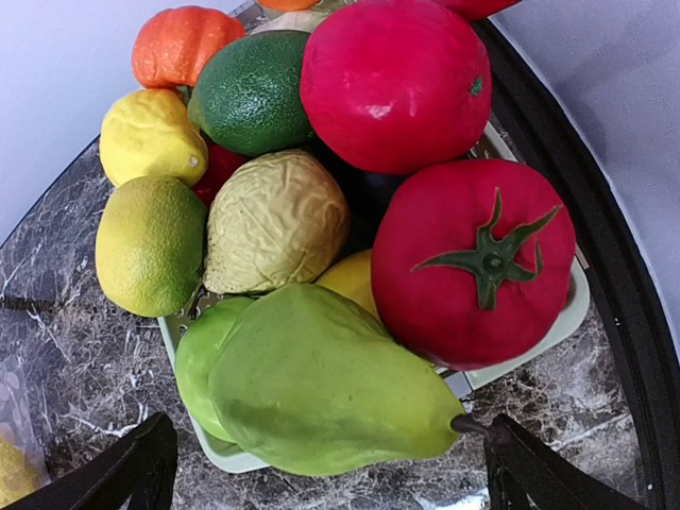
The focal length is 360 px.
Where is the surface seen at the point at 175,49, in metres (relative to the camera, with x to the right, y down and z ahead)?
(-0.091, -0.121, 0.178)

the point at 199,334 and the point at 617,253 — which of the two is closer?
the point at 199,334

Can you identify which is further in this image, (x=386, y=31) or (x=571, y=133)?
(x=571, y=133)

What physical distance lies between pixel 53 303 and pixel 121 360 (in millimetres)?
178

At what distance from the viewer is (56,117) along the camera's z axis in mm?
377

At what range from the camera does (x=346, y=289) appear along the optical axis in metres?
0.167

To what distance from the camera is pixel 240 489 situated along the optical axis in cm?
25.2

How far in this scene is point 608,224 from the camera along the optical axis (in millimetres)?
211

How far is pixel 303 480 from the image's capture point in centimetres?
23.6

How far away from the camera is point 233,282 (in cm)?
17.3

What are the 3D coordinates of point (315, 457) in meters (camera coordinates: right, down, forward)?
(-0.005, 0.060, 0.097)

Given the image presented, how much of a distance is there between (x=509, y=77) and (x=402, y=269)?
0.804 feet

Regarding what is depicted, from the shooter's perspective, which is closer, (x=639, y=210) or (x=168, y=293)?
(x=168, y=293)

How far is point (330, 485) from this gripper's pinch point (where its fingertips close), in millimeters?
177

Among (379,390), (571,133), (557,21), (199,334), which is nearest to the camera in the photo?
(379,390)

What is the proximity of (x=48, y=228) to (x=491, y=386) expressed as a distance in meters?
0.578

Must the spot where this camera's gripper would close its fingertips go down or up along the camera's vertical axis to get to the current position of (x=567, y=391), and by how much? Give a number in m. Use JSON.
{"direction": "down", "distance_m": 0.034}

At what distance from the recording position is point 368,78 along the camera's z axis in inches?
4.30

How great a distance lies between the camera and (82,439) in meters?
0.334

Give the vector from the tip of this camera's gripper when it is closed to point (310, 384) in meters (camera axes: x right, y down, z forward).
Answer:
(-0.006, -0.017, 0.000)

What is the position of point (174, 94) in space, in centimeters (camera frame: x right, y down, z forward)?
(-9.9, -10.3, 20.2)

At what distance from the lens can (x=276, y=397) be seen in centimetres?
9.6

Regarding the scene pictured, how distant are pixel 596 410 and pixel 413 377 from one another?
0.189 metres

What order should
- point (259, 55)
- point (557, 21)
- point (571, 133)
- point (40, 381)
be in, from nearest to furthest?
point (259, 55) < point (557, 21) < point (571, 133) < point (40, 381)

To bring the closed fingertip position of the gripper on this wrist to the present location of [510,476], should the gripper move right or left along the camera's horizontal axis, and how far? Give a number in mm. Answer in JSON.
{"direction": "right", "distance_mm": 48}

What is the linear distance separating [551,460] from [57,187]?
0.610 metres

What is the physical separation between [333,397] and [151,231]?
108mm
